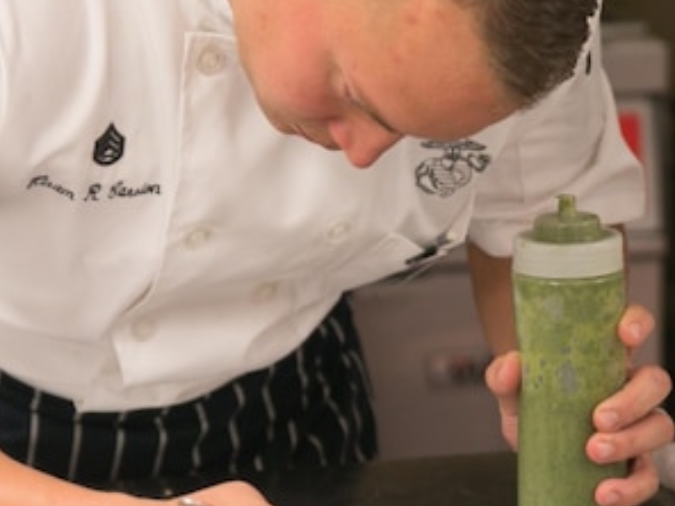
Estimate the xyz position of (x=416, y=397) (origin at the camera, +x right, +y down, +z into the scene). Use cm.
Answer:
(10, 19, 292)

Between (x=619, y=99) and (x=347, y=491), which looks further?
(x=619, y=99)

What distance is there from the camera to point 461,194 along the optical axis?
71.8 inches

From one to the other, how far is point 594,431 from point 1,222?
49 cm

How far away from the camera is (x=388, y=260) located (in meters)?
1.85

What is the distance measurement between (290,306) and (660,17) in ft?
5.62

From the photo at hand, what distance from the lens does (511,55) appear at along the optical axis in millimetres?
1353

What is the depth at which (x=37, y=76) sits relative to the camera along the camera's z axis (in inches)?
62.4

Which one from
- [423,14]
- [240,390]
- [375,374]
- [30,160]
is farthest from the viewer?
[375,374]

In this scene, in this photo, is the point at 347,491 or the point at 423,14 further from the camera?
the point at 347,491

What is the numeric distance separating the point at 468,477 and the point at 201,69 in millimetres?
411

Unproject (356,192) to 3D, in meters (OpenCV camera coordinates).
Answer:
(0.02, -0.05, 1.75)

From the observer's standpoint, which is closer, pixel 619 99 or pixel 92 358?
pixel 92 358

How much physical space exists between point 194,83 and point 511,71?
35 centimetres

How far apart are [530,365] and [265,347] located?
389 millimetres

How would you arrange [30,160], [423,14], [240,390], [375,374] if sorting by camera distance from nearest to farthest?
1. [423,14]
2. [30,160]
3. [240,390]
4. [375,374]

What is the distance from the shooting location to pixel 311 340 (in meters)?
2.04

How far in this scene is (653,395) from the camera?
1.53 meters

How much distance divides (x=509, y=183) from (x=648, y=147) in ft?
3.44

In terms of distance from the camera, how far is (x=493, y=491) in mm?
1777

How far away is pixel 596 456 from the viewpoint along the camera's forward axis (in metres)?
1.51

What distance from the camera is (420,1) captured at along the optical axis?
1.34m

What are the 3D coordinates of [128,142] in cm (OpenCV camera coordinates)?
(-15, -8, 166)
